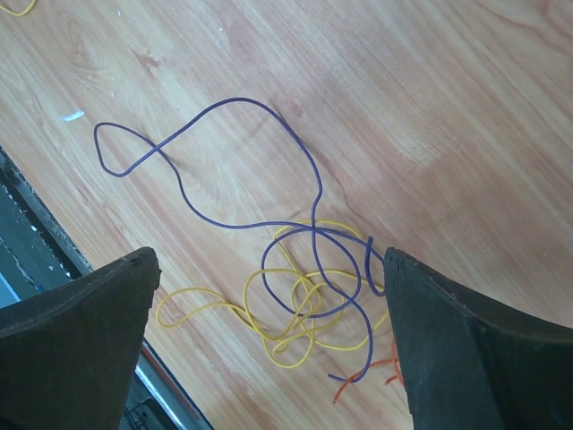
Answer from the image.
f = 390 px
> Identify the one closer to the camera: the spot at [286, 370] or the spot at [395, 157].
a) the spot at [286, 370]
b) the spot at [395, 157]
b)
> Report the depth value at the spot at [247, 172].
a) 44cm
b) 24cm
b)
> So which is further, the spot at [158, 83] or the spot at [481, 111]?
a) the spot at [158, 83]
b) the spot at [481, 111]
a)
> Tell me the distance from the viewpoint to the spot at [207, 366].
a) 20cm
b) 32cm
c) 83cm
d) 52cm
b)
